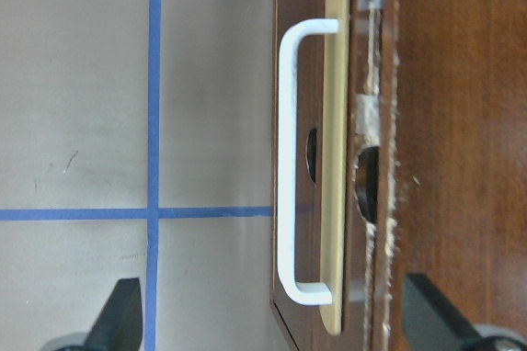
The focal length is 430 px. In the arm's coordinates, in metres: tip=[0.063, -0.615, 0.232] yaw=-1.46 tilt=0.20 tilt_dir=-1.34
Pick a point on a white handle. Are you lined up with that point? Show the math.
White handle: pixel (304, 293)
Spot straight below the gripper: (199, 172)
Offset right in the picture ~ 0.043 m
Offset up in the picture ~ -0.046 m
Picture right, in the arm's axes = (cos(yaw), sin(yaw)) = (cos(-1.46), sin(-1.46)) = (0.111, -0.994)
Picture up, in the arm's axes = (-sin(yaw), cos(yaw)) = (0.994, 0.111)
Move = offset right * picture right + offset up * picture up = 0.043 * (0.111, -0.994) + (-0.046) * (0.994, 0.111) = (-0.041, -0.048) m
Goal = tip + move = (0.063, -0.615) + (-0.041, -0.048) = (0.022, -0.663) m
Length of the move = sqrt((-0.041)**2 + (-0.048)**2) = 0.063 m
Lined up (within 0.02 m)? 0.063 >= 0.02, so no
